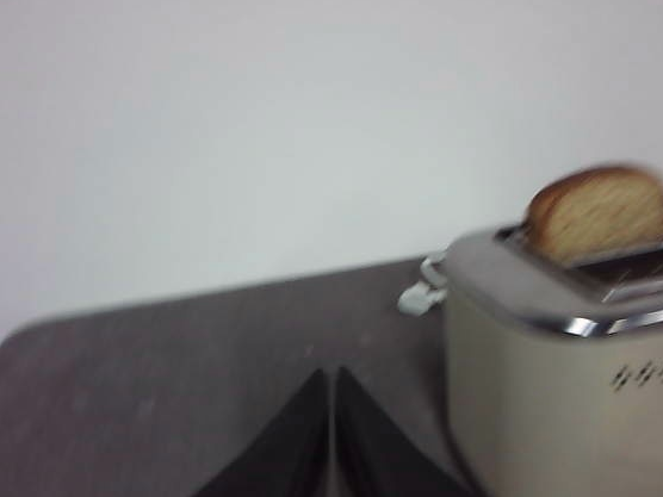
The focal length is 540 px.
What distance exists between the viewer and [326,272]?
31.52 inches

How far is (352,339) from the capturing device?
2.042ft

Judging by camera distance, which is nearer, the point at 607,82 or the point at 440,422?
the point at 440,422

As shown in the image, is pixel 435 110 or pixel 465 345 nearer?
pixel 465 345

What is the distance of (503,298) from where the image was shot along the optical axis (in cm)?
30.7

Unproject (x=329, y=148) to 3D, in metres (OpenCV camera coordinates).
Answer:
(-0.002, -0.136, 0.736)

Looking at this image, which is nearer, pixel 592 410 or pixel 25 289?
pixel 592 410

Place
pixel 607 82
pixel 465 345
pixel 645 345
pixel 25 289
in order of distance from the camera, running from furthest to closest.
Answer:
pixel 607 82, pixel 25 289, pixel 465 345, pixel 645 345

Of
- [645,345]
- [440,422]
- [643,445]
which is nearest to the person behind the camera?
[645,345]

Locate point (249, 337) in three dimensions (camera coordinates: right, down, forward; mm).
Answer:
(-98, 107, 646)

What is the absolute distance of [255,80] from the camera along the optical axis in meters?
0.686

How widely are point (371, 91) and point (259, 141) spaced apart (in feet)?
0.533

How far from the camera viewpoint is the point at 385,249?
2.662 feet

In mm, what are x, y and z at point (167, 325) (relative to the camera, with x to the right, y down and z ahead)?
(-209, 99, 692)

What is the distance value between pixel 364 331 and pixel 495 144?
0.350m

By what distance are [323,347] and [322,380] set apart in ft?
1.651

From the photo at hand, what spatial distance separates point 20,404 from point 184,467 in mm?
227

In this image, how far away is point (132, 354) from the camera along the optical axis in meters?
0.638

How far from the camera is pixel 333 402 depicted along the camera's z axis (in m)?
0.520

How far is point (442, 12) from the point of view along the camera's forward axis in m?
0.701

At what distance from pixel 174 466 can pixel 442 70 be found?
1.886 ft

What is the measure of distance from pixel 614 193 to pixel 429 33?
42.5cm

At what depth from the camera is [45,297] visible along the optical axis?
729mm
